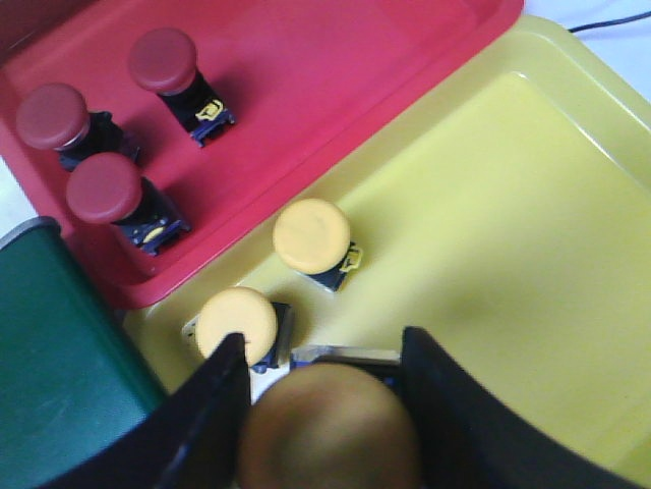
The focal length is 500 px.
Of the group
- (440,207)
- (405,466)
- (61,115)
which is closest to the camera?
(405,466)

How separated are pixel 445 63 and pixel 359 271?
14.0 centimetres

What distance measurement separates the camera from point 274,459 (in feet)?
0.31

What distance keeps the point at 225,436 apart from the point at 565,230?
27.9 cm

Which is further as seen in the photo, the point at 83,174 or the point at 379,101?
the point at 379,101

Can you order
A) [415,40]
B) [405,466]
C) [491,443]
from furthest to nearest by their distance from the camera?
[415,40] → [405,466] → [491,443]

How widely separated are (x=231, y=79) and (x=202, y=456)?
31.8 centimetres

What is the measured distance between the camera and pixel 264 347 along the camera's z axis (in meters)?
0.24

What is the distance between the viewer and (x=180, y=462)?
68mm

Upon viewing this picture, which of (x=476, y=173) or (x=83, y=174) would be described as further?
(x=476, y=173)

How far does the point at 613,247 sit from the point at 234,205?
23.8cm

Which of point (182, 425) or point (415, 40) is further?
point (415, 40)

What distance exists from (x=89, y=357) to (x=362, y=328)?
15.2 cm

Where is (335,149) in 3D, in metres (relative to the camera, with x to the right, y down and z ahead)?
(0.008, -0.051, 0.306)

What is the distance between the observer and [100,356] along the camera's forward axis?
247 mm

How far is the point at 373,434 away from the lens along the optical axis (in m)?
0.10

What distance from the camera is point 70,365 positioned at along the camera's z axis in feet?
0.81

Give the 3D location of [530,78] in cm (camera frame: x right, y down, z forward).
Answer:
(14.0, -10.3, 33.9)

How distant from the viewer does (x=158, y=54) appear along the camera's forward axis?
27.9 centimetres

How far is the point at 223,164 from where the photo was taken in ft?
1.12

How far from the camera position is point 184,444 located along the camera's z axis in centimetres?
7.2

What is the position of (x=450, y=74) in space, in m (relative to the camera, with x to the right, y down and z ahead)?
(0.080, -0.099, 0.317)

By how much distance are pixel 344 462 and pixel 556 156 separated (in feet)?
0.95
